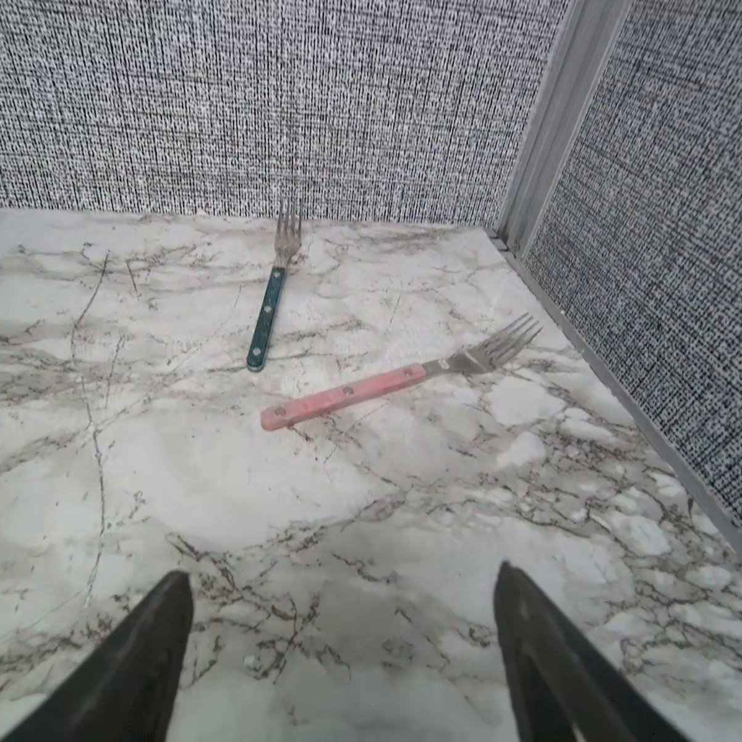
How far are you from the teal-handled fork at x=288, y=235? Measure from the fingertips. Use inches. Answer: About 14.8 in.
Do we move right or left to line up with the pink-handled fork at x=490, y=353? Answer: Right.
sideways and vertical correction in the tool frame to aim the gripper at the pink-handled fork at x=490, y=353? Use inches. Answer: 4.5 in to the right, 2.2 in down.
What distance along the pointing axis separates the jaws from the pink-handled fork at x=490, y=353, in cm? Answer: About 23.6 cm.
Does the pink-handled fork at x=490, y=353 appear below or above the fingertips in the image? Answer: Above.
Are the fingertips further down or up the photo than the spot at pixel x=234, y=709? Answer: Up.
